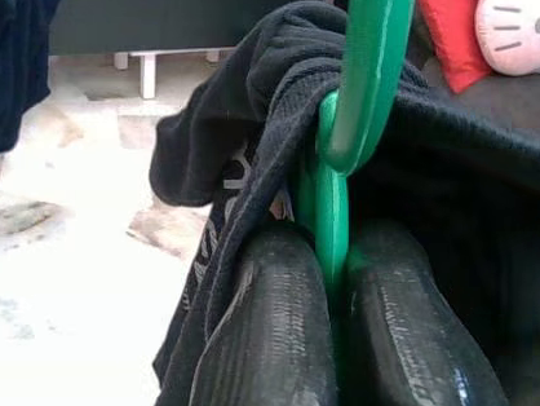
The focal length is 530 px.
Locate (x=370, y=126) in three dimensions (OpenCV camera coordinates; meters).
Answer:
(0.013, -0.010, 0.067)

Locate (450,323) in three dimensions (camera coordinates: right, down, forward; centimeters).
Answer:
(2.1, 1.4, 6.1)

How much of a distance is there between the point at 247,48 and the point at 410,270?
8.8cm

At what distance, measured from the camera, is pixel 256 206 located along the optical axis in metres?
0.081

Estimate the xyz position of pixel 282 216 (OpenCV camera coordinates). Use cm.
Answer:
(0.2, 0.2, 8.5)

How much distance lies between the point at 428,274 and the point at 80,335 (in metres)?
1.086

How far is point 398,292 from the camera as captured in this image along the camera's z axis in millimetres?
64

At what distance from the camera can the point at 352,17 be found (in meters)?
0.064

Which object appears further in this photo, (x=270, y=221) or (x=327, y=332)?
(x=270, y=221)

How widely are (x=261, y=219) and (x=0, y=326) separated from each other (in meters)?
1.112

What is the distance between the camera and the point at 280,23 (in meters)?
0.131

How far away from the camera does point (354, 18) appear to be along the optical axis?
0.063 meters

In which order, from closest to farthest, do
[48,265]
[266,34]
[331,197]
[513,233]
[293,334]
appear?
[293,334]
[331,197]
[513,233]
[266,34]
[48,265]

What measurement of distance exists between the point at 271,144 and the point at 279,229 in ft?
0.053

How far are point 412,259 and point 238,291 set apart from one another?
0.081ft

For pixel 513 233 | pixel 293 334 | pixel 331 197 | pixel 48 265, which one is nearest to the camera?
pixel 293 334

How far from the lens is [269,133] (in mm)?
92

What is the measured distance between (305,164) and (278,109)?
1.6 cm

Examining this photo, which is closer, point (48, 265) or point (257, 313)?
point (257, 313)

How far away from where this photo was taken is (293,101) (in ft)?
0.286

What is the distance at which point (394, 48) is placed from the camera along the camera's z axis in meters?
0.063

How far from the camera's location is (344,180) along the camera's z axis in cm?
7.9
